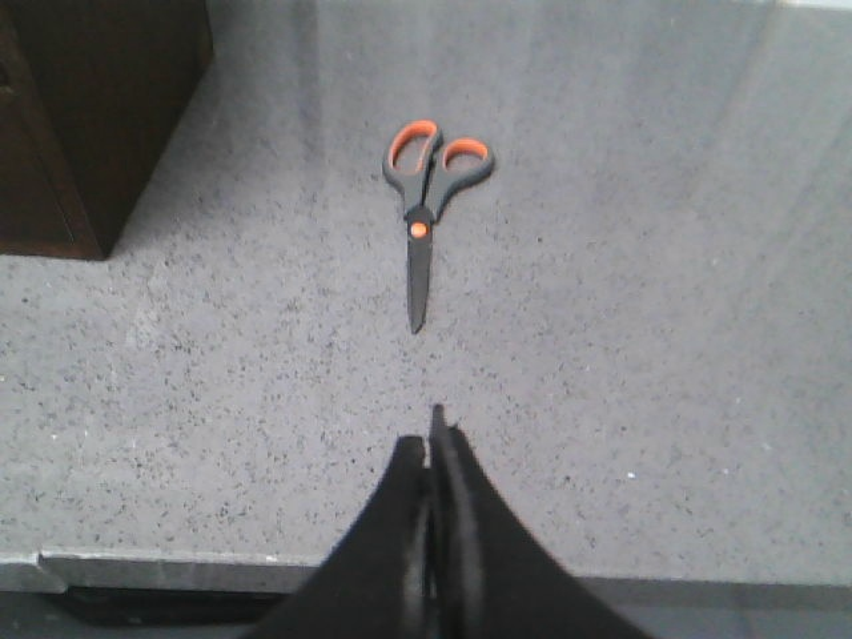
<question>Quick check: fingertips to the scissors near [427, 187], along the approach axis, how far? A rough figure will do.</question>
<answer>Looking down the gripper's axis, the fingertips are behind the scissors near [427, 187] by 35 cm.</answer>
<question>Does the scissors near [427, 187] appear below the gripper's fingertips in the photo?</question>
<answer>No.</answer>
